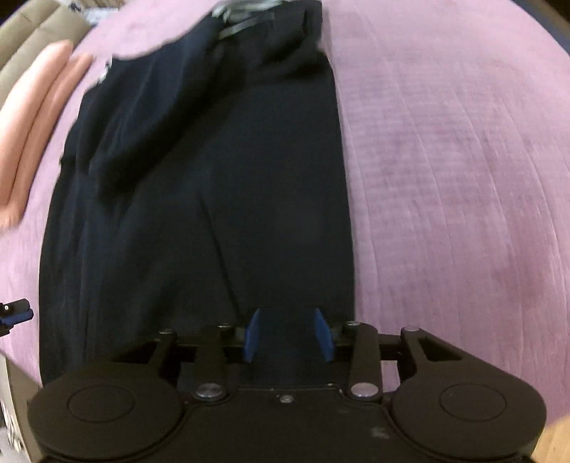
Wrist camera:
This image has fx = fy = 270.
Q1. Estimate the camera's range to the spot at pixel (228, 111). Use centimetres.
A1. Roughly 26.6cm.

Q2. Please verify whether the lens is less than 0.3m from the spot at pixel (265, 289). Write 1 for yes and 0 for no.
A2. 1

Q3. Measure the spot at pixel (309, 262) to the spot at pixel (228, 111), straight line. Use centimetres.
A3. Somewhere around 19.5cm.

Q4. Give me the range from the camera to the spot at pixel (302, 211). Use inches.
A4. 8.7in from the camera.

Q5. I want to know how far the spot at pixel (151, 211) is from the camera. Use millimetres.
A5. 255mm, roughly.

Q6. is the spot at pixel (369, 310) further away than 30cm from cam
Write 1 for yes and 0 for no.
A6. 0

